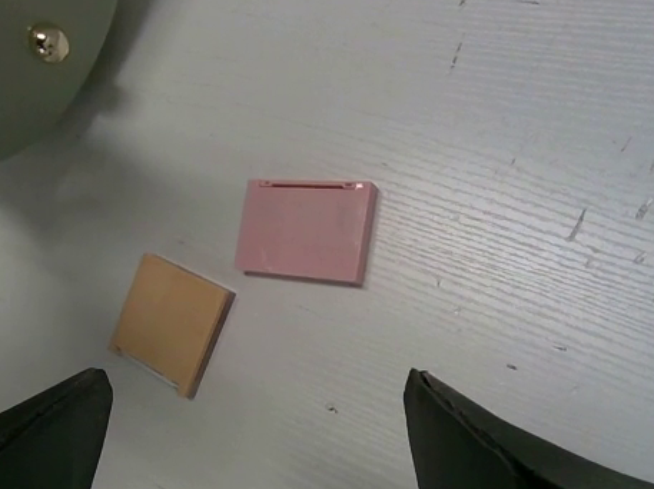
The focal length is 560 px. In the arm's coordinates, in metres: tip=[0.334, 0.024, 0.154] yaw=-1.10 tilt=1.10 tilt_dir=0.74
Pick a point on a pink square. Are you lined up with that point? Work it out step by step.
Pink square: pixel (306, 230)
Where the gripper would land if it went straight down: (400, 393)
Gap right in the picture ≈ -0.044 m
Gap up in the picture ≈ 0.085 m
Picture right, in the arm's axes = (cos(yaw), sin(yaw)) = (cos(-1.10), sin(-1.10)) = (0.454, -0.891)
Picture up, in the arm's axes = (-sin(yaw), cos(yaw)) = (0.891, 0.454)
Move = gap right × picture right + gap up × picture up = -0.044 × (0.454, -0.891) + 0.085 × (0.891, 0.454) = (0.056, 0.078) m
Target = tip + move = (0.334, 0.024) + (0.056, 0.078) = (0.390, 0.102) m
Distance to move = √(0.056² + 0.078²) = 0.096 m
Lined up (within 0.02 m)? 0.096 ≥ 0.02, so no
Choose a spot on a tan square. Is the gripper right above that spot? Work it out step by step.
Tan square: pixel (173, 322)
Where the gripper would land if it went straight down: (400, 393)
Gap right in the picture ≈ -0.130 m
Gap up in the picture ≈ 0.043 m
Picture right, in the arm's axes = (cos(yaw), sin(yaw)) = (cos(-1.10), sin(-1.10)) = (0.454, -0.891)
Picture up, in the arm's axes = (-sin(yaw), cos(yaw)) = (0.891, 0.454)
Move = gap right × picture right + gap up × picture up = -0.130 × (0.454, -0.891) + 0.043 × (0.891, 0.454) = (-0.021, 0.135) m
Target = tip + move = (0.334, 0.024) + (-0.021, 0.135) = (0.313, 0.159) m
Distance to move = √((-0.021)² + 0.135²) = 0.137 m
Lined up (within 0.02 m)? 0.137 ≥ 0.02, so no
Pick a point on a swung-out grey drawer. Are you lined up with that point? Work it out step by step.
Swung-out grey drawer: pixel (9, 56)
Where the gripper would land if it went straight down: (400, 393)
Gap right in the picture ≈ -0.203 m
Gap up in the picture ≈ 0.194 m
Picture right, in the arm's axes = (cos(yaw), sin(yaw)) = (cos(-1.10), sin(-1.10)) = (0.454, -0.891)
Picture up, in the arm's axes = (-sin(yaw), cos(yaw)) = (0.891, 0.454)
Move = gap right × picture right + gap up × picture up = -0.203 × (0.454, -0.891) + 0.194 × (0.891, 0.454) = (0.081, 0.269) m
Target = tip + move = (0.334, 0.024) + (0.081, 0.269) = (0.415, 0.293) m
Distance to move = √(0.081² + 0.269²) = 0.281 m
Lined up (within 0.02 m)? 0.281 ≥ 0.02, so no
